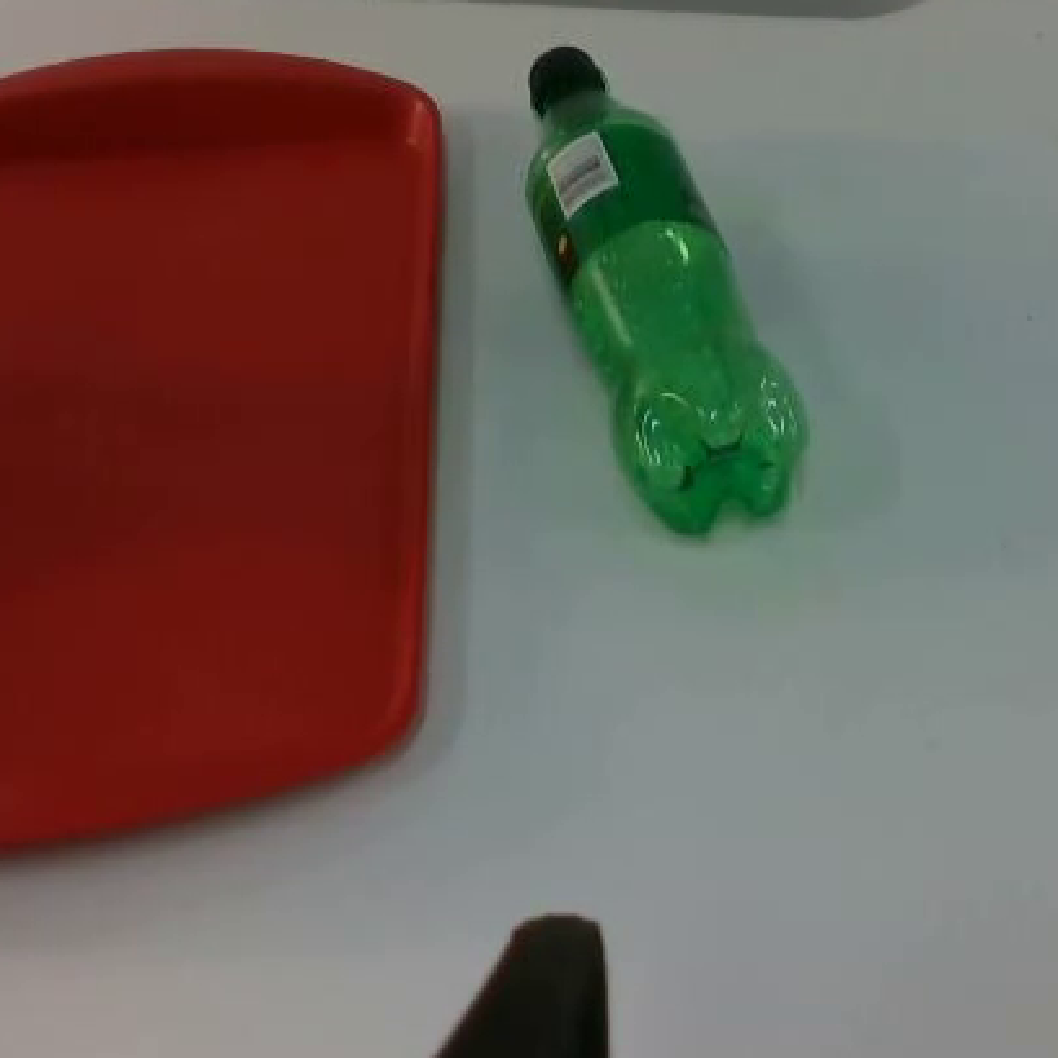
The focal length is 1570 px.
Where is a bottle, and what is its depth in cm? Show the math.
Position in the image: (707, 407)
Opposite edges: (578, 322), (725, 251)
Span in pixels = √((725 − 578)² + (322 − 251)²) = 163 px
Actual span ≈ 5.5 cm
Depth = focal length × actual span ÷ span in pixels = 1570 × 5.5 ÷ 163 = 53.0 cm
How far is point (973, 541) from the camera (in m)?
0.509
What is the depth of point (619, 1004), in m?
0.413
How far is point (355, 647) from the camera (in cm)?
49.4
